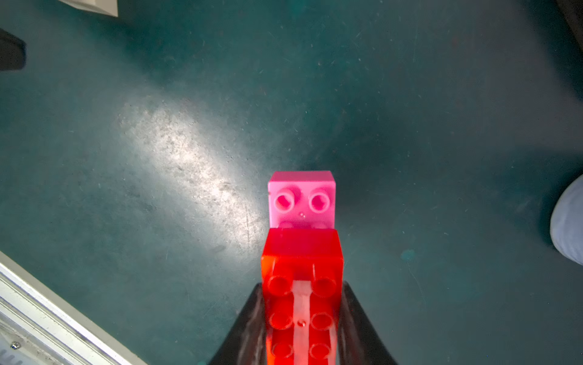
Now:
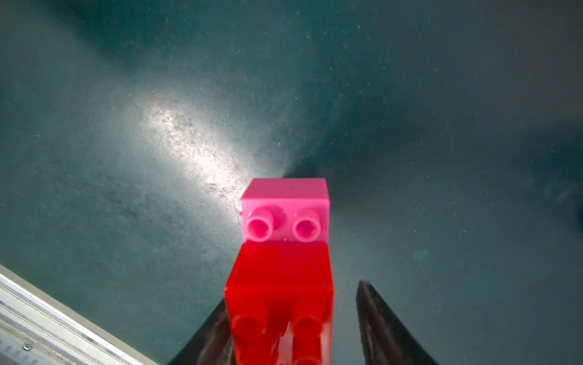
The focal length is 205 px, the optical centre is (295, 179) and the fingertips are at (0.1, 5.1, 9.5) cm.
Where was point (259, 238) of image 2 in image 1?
[283, 210]
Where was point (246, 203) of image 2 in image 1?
[273, 185]
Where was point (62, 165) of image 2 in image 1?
[89, 159]
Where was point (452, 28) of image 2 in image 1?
[432, 66]
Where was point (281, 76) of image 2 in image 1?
[295, 93]
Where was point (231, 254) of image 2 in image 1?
[236, 250]
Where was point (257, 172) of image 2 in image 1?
[268, 173]
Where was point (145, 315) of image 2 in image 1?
[145, 312]
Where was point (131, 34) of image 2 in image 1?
[172, 52]
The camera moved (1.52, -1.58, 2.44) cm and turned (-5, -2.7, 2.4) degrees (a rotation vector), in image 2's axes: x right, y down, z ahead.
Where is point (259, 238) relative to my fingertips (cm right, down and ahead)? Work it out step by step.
Match in image 1: (283, 210)
Lens distortion: small
Corrected for the turn = (283, 210) rotated by (5, 2.7, -2.4) degrees = (294, 192)
Disparity in y = 192 − 238 = -46 px
Pixels from centre = 192 − 179 = 13 px
Depth = (focal length × move down − pixels from centre × move ahead) ÷ disparity = (205 × (-1.58) − 13 × 2.44) ÷ (-46) = (-323.9 − 31.72) ÷ (-46) = -355.62 ÷ (-46) = 7.7 cm
Right of the camera = (x − centre x) × depth ÷ focal length = (259 − 295) × 7.7 ÷ 205 = -1.4 cm
Down from the camera = (y − centre y) × depth ÷ focal length = (238 − 179) × 7.7 ÷ 205 = 2.2 cm
From the fingertips = (right, down, depth) − fingertips = (-1.4, 2.2, 7.7) − (0.1, 5.1, 9.5) = (-1.5, -2.9, -1.8) cm
Would closing now pinch that exact spot? no
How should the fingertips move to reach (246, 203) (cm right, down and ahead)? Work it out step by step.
Match in image 1: (273, 185)
Lens distortion: small
Corrected for the turn = (273, 185) rotated by (5, 2.7, -2.4) degrees = (283, 168)
Disparity in x = 283 − 246 = 37 px
Pixels from centre = 283 − 295 = -12 px
Depth = (focal length × move right − pixels from centre × move ahead) ÷ disparity = (205 × 1.52 − (-12) × 2.44) ÷ 37 = (311.6 − (-29.28)) ÷ 37 = 340.88 ÷ 37 = 9.2 cm
Right of the camera = (x − centre x) × depth ÷ focal length = (246 − 295) × 9.2 ÷ 205 = -2.2 cm
Down from the camera = (y − centre y) × depth ÷ focal length = (203 − 179) × 9.2 ÷ 205 = 1.1 cm
From the fingertips = (right, down, depth) − fingertips = (-2.2, 1.1, 9.2) − (0.1, 5.1, 9.5) = (-2.3, -4.0, -0.3) cm
Would closing now pinch that exact spot? no
